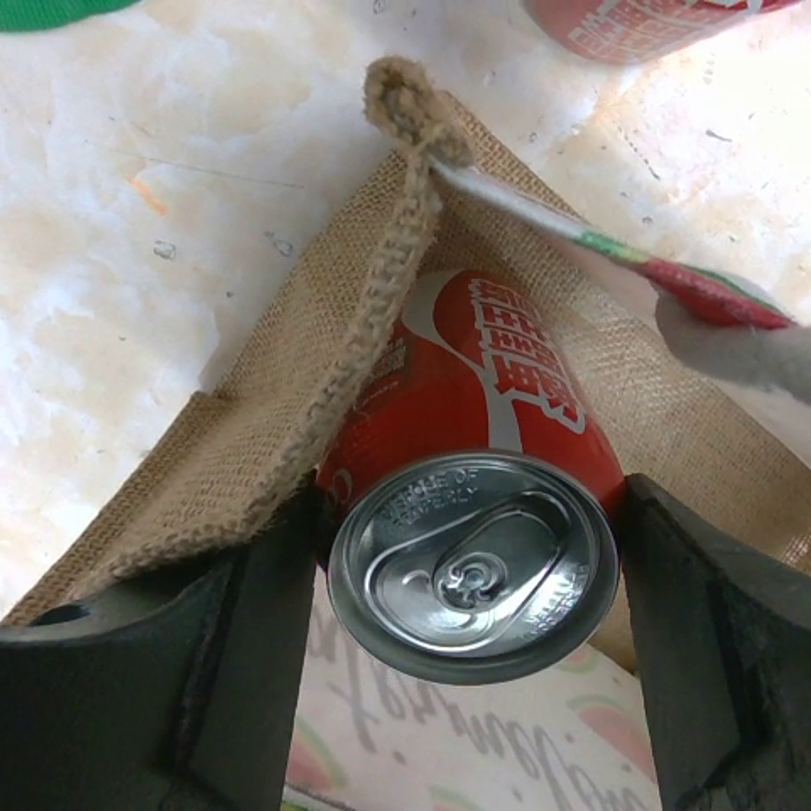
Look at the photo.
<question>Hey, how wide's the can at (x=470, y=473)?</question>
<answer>Something like 2.2in.</answer>
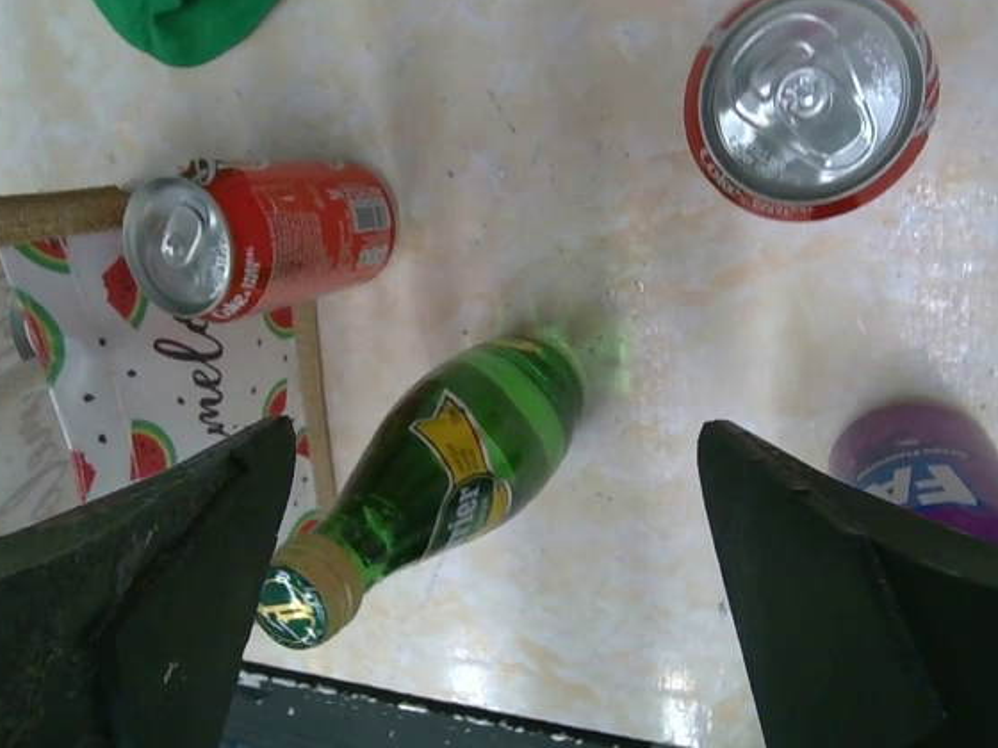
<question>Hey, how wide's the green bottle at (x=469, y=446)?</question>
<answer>Something like 1.8in.</answer>
